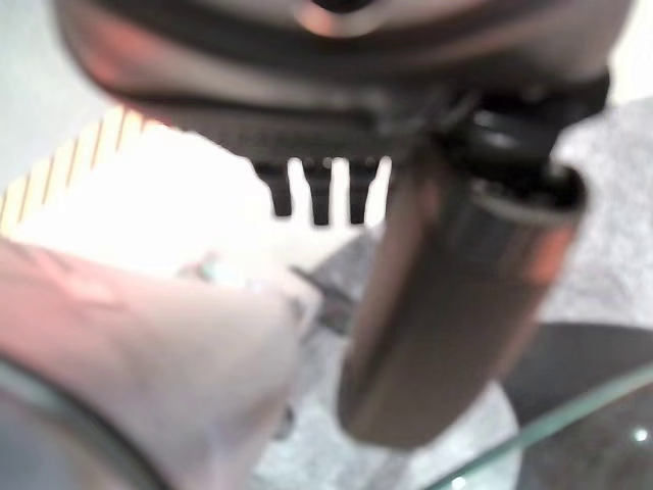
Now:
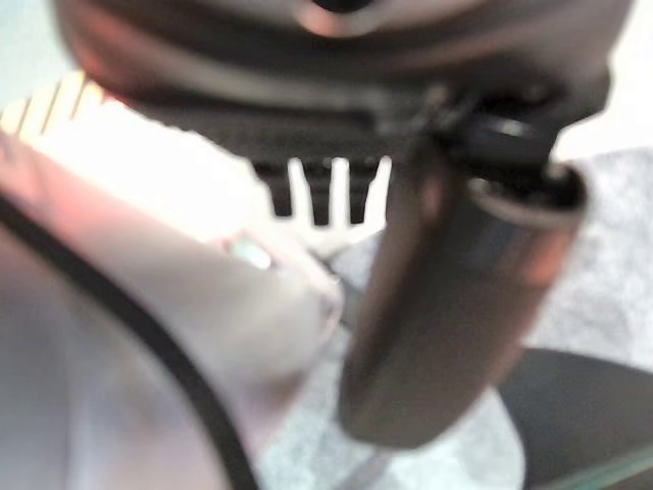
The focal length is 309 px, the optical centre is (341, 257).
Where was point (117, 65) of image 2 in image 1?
on the gripper
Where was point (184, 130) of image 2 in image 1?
on the gripper
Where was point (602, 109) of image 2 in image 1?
on the gripper
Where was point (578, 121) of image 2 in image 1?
on the gripper
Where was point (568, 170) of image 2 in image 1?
on the gripper
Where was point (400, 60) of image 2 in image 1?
on the gripper
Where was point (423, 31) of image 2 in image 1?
on the gripper
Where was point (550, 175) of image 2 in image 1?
on the gripper
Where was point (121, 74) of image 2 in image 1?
on the gripper
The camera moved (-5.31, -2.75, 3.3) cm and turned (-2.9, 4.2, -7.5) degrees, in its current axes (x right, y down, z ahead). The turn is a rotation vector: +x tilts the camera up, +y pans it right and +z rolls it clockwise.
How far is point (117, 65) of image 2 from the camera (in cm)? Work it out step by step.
Same point in image 1: it moves with the camera, so can't triangulate
Estimated depth ≈ 4.3 cm
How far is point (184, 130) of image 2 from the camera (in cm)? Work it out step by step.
Same point in image 1: it moves with the camera, so can't triangulate
Estimated depth ≈ 5.5 cm
